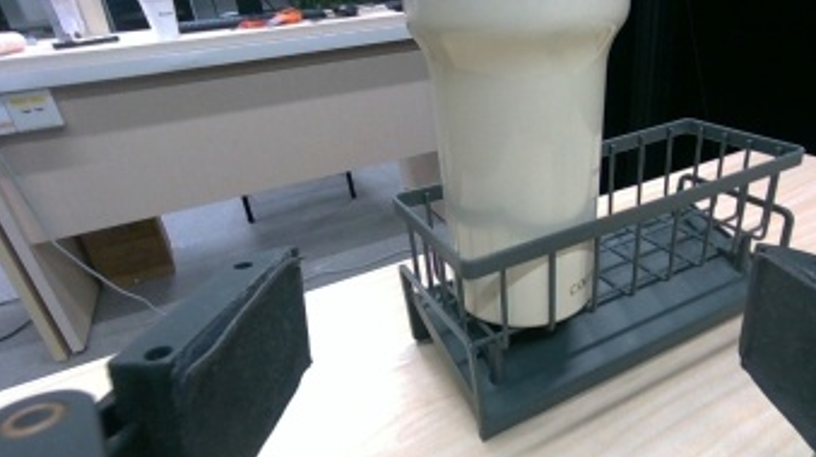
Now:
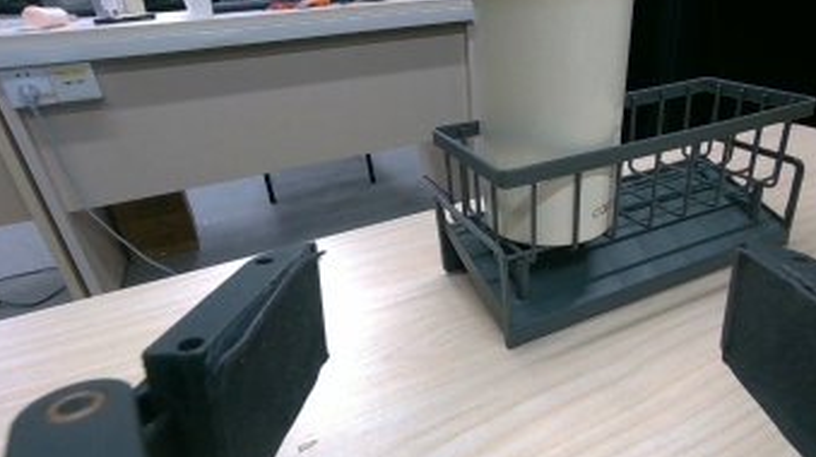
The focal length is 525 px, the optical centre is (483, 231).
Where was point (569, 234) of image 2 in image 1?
[544, 314]
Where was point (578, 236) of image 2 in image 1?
[555, 315]
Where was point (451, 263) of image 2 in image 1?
[420, 332]
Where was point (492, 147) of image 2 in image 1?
[457, 225]
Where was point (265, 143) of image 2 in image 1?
[239, 165]
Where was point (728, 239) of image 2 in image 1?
[716, 296]
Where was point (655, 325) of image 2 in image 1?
[642, 405]
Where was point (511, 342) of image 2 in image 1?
[486, 433]
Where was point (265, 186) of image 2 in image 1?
[243, 206]
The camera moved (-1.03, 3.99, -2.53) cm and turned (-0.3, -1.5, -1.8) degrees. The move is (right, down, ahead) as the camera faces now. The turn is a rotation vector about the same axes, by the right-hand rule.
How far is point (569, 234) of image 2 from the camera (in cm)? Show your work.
Same point in image 1: (544, 314)
Lens distortion: small
With the camera's turn undone = (544, 314) rotated by (0.3, 1.5, 1.8) degrees = (555, 314)
Disparity in y = 314 − 234 = 80 px
Pixels from centre = 314 − 231 = 83 px
Depth = (focal length × move down − pixels from centre × move ahead) ÷ disparity = (525 × 3.99 − 83 × (-2.53)) ÷ 80 = (2094.75 − (-209.99)) ÷ 80 = 2304.74 ÷ 80 = 28.8 cm
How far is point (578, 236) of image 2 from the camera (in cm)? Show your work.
Same point in image 1: (555, 315)
Lens distortion: small
With the camera's turn undone = (555, 315) rotated by (0.3, 1.5, 1.8) degrees = (566, 315)
Disparity in y = 315 − 236 = 79 px
Pixels from centre = 315 − 231 = 84 px
Depth = (focal length × move down − pixels from centre × move ahead) ÷ disparity = (525 × 3.99 − 84 × (-2.53)) ÷ 79 = (2094.75 − (-212.52)) ÷ 79 = 2307.27 ÷ 79 = 29.2 cm
